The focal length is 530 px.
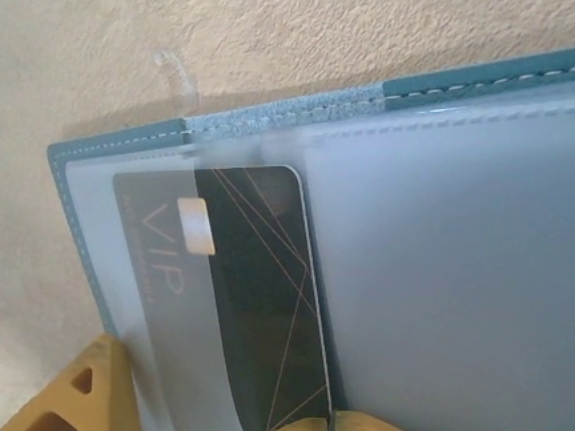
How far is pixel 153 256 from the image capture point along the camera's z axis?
0.117 metres

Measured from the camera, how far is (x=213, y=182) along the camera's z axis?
3.85 inches

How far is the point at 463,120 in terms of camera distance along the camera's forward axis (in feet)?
0.223

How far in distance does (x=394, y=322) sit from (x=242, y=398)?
44 millimetres

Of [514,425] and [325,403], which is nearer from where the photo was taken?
[514,425]

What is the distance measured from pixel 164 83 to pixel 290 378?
0.066 m

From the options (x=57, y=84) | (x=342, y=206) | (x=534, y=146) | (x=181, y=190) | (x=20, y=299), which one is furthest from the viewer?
(x=20, y=299)

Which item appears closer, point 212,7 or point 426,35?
point 426,35

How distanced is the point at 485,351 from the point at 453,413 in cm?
1.3

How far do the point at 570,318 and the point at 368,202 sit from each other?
33 millimetres

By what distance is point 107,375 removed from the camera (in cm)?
12.4

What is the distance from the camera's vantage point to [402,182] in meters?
0.076

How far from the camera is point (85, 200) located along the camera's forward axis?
131mm

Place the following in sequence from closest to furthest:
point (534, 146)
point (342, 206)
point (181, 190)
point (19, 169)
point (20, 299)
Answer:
point (534, 146), point (342, 206), point (181, 190), point (19, 169), point (20, 299)

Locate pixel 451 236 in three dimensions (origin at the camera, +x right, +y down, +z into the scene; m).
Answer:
(0.023, 0.003, 0.073)

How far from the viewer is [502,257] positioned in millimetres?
69

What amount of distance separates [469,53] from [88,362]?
0.107 m

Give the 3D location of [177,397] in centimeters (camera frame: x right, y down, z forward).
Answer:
(-2.7, 4.5, 12.8)

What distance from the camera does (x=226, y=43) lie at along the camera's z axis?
0.324 ft

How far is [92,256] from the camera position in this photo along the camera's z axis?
0.137 metres

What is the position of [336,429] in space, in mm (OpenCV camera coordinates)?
(8, 35, 82)

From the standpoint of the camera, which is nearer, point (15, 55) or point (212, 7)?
point (212, 7)

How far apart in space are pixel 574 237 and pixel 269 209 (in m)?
0.048
